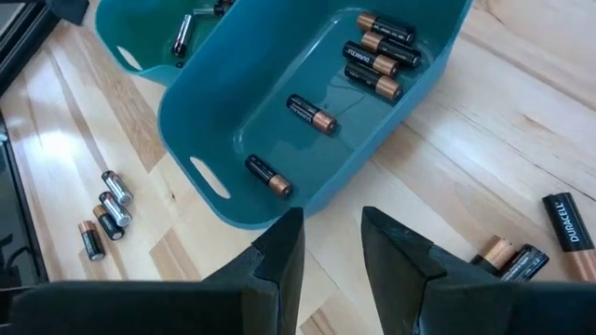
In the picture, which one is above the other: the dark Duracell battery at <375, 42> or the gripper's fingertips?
the dark Duracell battery at <375, 42>

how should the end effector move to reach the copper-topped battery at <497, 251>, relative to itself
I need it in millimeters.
105 millimetres to the right, then 51 millimetres down, then 54 millimetres forward

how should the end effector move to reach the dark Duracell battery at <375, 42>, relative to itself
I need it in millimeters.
48 millimetres to the right, then 68 millimetres up, then 165 millimetres forward

